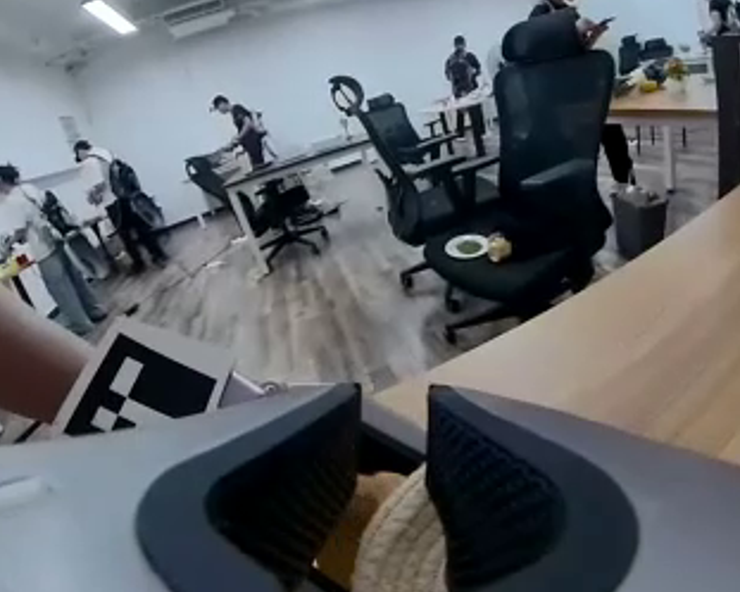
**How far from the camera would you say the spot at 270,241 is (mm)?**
3090 millimeters.

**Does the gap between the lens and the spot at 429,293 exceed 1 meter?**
Yes.

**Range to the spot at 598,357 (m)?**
0.296 meters.

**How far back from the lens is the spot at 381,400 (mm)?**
343 millimeters.

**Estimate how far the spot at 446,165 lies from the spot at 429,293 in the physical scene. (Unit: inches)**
34.0 inches.

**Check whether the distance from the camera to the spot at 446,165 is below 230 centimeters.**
Yes.

